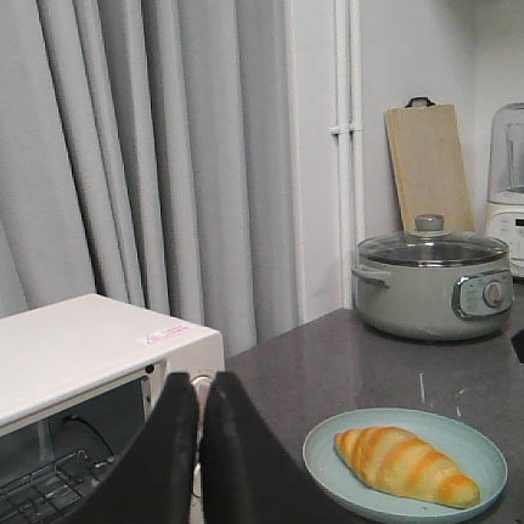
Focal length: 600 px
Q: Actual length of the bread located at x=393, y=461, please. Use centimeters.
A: 13.9 centimeters
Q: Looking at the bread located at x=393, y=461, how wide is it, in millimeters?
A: 59 millimeters
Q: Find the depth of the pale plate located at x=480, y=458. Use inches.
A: 24.9 inches
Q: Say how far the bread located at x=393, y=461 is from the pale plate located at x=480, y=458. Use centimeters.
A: 11.2 centimeters
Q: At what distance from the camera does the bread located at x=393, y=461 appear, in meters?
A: 0.592 meters
